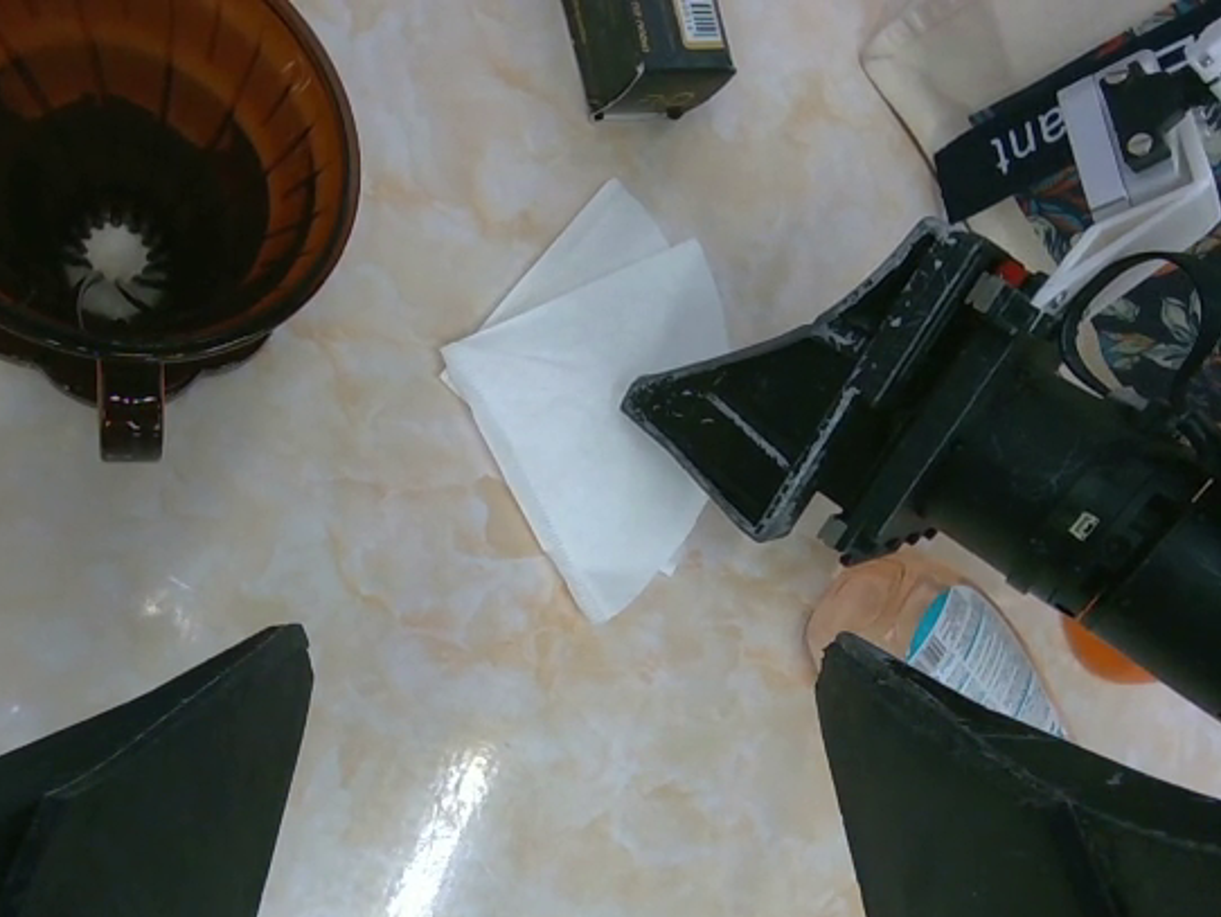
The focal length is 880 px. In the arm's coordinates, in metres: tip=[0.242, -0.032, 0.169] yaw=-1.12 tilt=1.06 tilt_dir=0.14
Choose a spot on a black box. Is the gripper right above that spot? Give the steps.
Black box: at (654, 57)
Where the gripper would land: (329, 648)
Error right in the picture ≈ 0.097 m
Error up in the picture ≈ 0.211 m
Picture right, in the arm's axes = (cos(yaw), sin(yaw)) = (cos(-1.12), sin(-1.12)) = (0.436, -0.900)
Picture up, in the arm's axes = (-sin(yaw), cos(yaw)) = (0.900, 0.436)
Move = error right × picture right + error up × picture up = 0.097 × (0.436, -0.900) + 0.211 × (0.900, 0.436) = (0.232, 0.005) m
New position = tip + move = (0.242, -0.032) + (0.232, 0.005) = (0.474, -0.027) m
Length of the move = √(0.232² + 0.005²) = 0.232 m
Lined up (within 0.02 m)? 0.232 ≥ 0.02, so no
